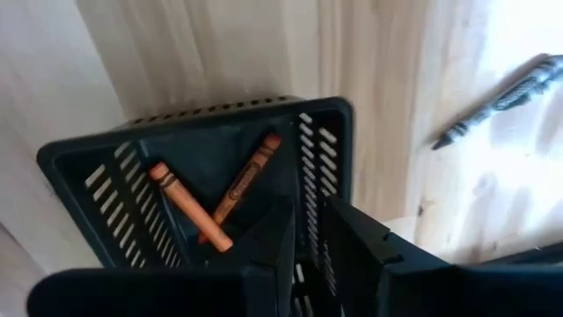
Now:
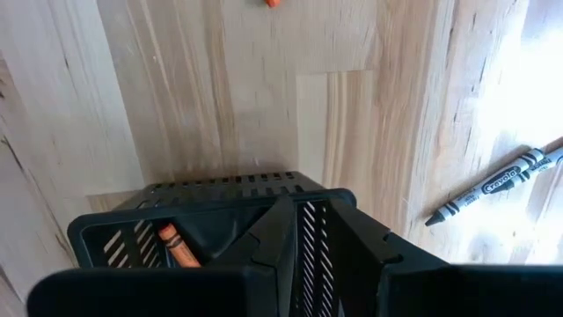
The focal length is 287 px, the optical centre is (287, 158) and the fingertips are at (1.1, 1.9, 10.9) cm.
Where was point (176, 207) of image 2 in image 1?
[157, 128]
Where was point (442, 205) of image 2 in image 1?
[451, 127]
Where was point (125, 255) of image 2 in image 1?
[113, 191]
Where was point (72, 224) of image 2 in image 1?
[41, 152]
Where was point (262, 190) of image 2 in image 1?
[252, 108]
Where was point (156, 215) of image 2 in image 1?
[135, 137]
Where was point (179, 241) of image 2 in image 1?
[172, 179]
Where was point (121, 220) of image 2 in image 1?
[97, 145]
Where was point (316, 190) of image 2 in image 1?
[311, 101]
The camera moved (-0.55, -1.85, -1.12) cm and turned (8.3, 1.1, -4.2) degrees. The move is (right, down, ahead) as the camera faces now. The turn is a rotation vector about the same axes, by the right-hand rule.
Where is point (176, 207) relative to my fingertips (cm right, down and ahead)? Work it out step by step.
Same point in image 1: (157, 128)
Lens distortion: small
Corrected for the turn = (157, 128) rotated by (-8.3, -1.1, 4.2) degrees = (152, 160)
Shift in y = 160 − 207 = -47 px
Pixels from centre = 160 − 158 = 2 px
Depth = (focal length × move down − pixels from centre × move ahead) / shift = (287 × (-1.85) − 2 × (-1.12)) / (-47) = (-530.95 − (-2.24)) / (-47) = -528.71 / (-47) = 11.2 cm
Right of the camera = (x − centre x) × depth / focal length = (176 − 287) × 11.2 / 287 = -4.3 cm
Down from the camera = (y − centre y) × depth / focal length = (207 − 158) × 11.2 / 287 = 1.9 cm
From the fingertips = (right, down, depth) − fingertips = (-4.3, 1.9, 11.2) − (1.1, 1.9, 10.9) = (-5.4, 0.0, 0.3) cm
Would closing now pinch that exact spot? no
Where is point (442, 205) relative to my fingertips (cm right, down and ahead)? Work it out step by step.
Same point in image 1: (451, 127)
Lens distortion: small
Corrected for the turn = (451, 127) rotated by (-8.3, -1.1, 4.2) degrees = (444, 181)
Shift in y = 181 − 205 = -24 px
Pixels from centre = 181 − 158 = 23 px
Depth = (focal length × move down − pixels from centre × move ahead) / shift = (287 × (-1.85) − 23 × (-1.12)) / (-24) = (-530.95 − (-25.76)) / (-24) = -505.19 / (-24) = 21.0 cm
Right of the camera ≈ 11.5 cm
Down from the camera ≈ 3.5 cm
From the fingertips = (right, down, depth) − fingertips = (11.5, 3.5, 21.0) − (1.1, 1.9, 10.9) = (10.4, 1.6, 10.1) cm
Would closing now pinch that exact spot? no
